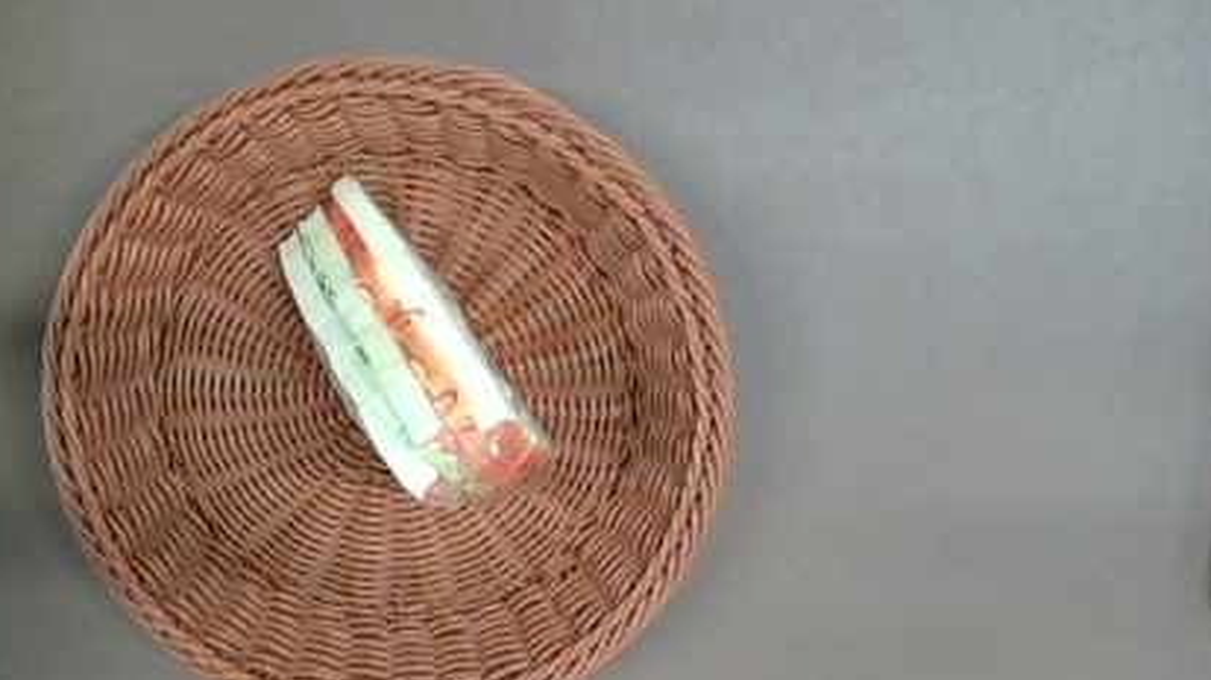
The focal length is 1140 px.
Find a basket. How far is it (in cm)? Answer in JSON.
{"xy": [174, 567], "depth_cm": 51.9}
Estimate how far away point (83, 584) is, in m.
0.556
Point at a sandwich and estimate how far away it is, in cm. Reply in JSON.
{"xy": [414, 344], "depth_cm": 42.9}
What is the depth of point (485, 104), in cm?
45.2
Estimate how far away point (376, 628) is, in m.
0.542
